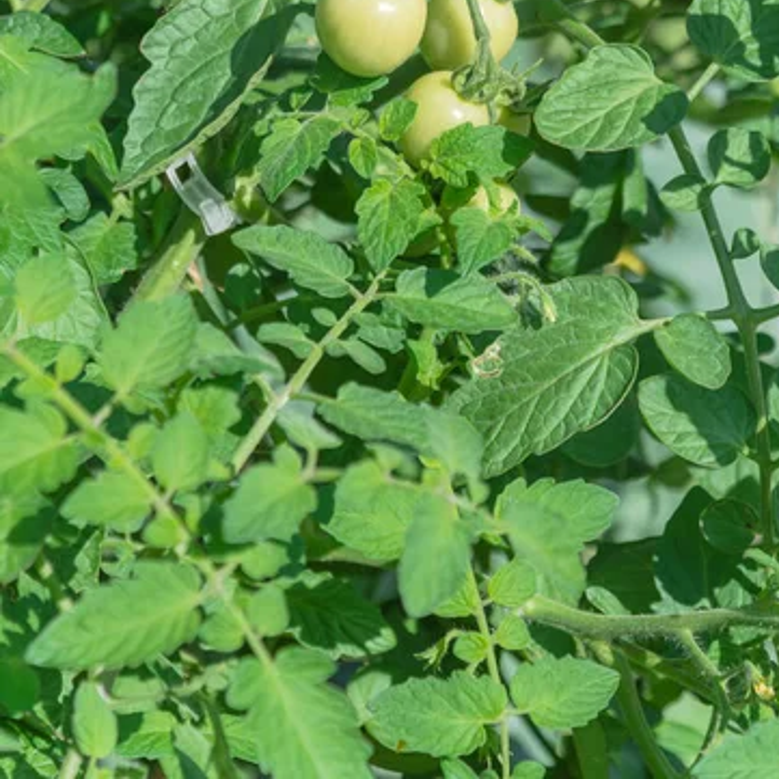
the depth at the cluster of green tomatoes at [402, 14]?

About 37.8 in

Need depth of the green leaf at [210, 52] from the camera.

About 38.8 in

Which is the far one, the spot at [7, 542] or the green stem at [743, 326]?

The green stem at [743, 326]

